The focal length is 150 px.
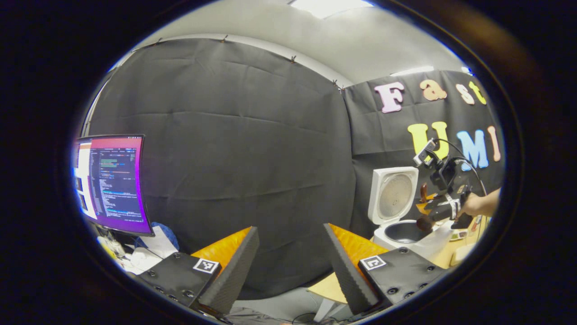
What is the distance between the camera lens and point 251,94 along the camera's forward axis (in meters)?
0.644

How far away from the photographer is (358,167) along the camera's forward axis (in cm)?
110.3

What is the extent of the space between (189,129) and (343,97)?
1.415 m

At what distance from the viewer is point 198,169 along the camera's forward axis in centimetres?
48.3

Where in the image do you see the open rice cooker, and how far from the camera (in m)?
[402, 212], 0.452 m

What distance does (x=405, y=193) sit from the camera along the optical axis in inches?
17.51

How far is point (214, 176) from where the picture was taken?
0.526m

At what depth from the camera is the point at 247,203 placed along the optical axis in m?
0.613

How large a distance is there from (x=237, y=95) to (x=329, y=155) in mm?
755

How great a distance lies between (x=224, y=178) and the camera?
552 mm

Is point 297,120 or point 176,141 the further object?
point 297,120

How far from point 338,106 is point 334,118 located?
0.187 metres

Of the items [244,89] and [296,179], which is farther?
[296,179]

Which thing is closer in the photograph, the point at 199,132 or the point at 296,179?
the point at 199,132

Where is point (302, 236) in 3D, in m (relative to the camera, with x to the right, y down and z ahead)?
(0.080, 0.531, 0.815)

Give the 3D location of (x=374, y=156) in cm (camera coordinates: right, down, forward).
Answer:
(67.6, -6.4, 100.6)

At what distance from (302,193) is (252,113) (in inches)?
22.63

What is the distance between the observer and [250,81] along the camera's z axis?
0.636m
